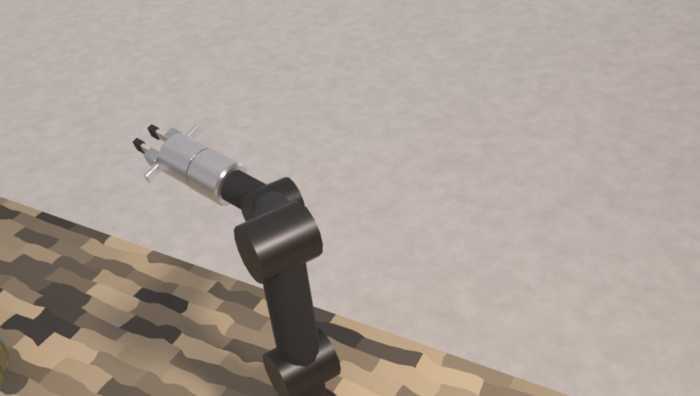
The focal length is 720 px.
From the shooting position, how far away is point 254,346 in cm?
96.3

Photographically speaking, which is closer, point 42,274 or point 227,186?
point 227,186

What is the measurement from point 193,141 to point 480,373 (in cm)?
48.6

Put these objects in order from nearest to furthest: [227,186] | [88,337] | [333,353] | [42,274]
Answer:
[333,353], [227,186], [88,337], [42,274]

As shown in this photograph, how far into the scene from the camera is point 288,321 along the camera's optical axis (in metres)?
0.715

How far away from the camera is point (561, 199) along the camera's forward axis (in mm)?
2463

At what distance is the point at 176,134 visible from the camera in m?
0.987

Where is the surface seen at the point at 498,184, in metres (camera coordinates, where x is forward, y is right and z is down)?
(2.559, 0.528, -0.049)

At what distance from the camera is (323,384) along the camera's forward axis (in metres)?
0.793

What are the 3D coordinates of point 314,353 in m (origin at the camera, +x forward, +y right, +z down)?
(0.755, -0.037, 0.164)

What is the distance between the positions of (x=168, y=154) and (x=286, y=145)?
75.13 inches

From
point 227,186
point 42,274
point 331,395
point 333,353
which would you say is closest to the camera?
point 333,353

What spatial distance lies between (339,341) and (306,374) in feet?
0.679

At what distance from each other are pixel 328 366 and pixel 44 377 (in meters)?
0.422

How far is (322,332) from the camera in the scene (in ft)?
2.555

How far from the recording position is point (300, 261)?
67.6 cm

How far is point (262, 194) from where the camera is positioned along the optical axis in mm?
897

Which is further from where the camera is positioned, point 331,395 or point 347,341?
point 347,341

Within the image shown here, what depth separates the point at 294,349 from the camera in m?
0.737

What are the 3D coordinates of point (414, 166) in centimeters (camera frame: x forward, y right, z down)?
(268.8, 24.3, -11.9)

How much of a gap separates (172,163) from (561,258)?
1.560 meters

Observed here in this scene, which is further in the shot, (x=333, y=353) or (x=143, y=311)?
(x=143, y=311)

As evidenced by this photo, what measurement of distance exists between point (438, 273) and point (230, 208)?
2.638 ft
